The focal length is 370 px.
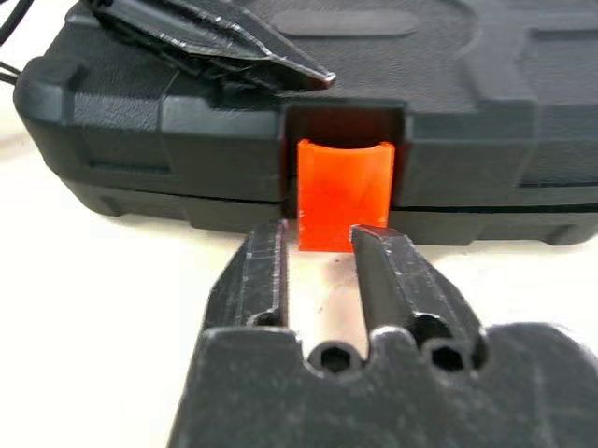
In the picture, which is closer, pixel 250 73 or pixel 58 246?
pixel 250 73

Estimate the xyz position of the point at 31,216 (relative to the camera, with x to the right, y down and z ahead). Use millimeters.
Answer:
(-120, -2, 168)

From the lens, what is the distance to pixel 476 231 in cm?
13.9

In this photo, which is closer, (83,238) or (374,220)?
(374,220)

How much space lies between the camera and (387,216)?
4.79 inches

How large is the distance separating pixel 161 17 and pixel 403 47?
0.079m

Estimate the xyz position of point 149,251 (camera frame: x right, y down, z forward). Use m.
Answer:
(-0.061, 0.012, 0.154)

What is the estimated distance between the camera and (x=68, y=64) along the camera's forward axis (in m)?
0.124

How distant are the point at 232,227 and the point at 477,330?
10.2 centimetres

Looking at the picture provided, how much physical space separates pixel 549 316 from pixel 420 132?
0.086 m

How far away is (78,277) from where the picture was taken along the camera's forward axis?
14.7 cm

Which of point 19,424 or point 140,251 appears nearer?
point 19,424

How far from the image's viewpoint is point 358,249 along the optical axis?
10.7 centimetres

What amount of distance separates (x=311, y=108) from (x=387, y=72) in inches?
1.20

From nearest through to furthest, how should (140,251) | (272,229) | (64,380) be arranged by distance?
(272,229)
(64,380)
(140,251)

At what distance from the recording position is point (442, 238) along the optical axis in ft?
0.470

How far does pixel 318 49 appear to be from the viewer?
0.128 meters

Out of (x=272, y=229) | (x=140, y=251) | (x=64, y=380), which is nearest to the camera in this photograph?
(x=272, y=229)

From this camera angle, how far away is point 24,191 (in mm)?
178

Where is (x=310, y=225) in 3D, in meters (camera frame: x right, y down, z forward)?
(0.005, 0.001, 0.121)

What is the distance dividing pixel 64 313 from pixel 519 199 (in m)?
0.167

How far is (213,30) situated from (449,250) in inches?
4.60

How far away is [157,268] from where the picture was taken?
0.489 ft
